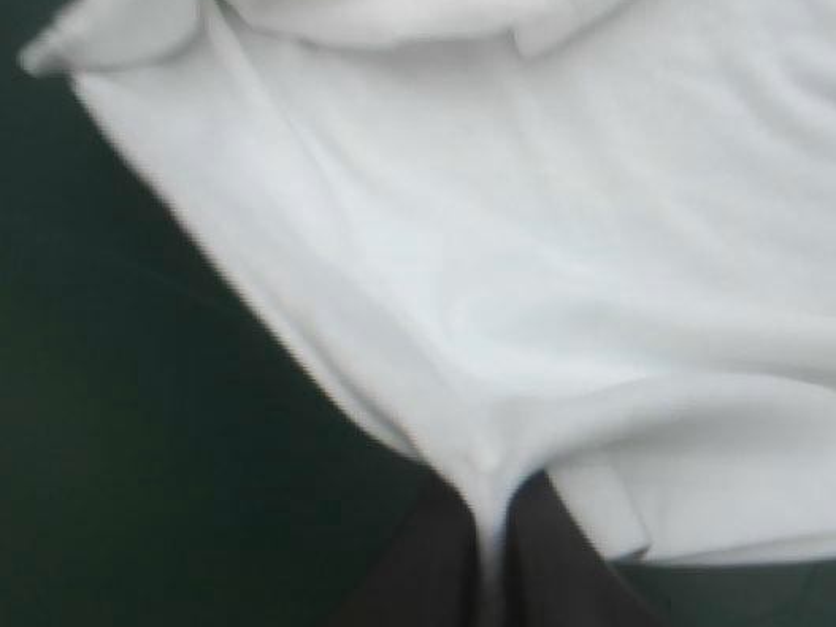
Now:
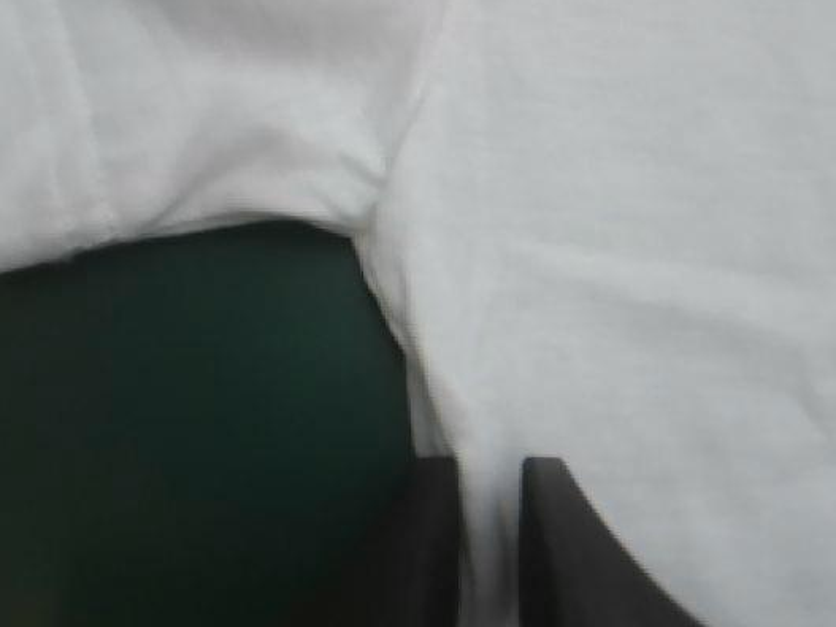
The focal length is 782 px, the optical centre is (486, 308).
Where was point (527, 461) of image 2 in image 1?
moved
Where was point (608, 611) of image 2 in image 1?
on the gripper
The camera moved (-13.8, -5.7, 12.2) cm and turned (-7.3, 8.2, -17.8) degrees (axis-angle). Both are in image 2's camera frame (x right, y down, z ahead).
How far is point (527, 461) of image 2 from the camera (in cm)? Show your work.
Same point in image 1: it moved, so can't triangulate
Depth ≈ 11.5 cm
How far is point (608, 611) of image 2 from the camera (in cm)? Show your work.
Same point in image 1: it moves with the camera, so can't triangulate
Depth ≈ 7.7 cm
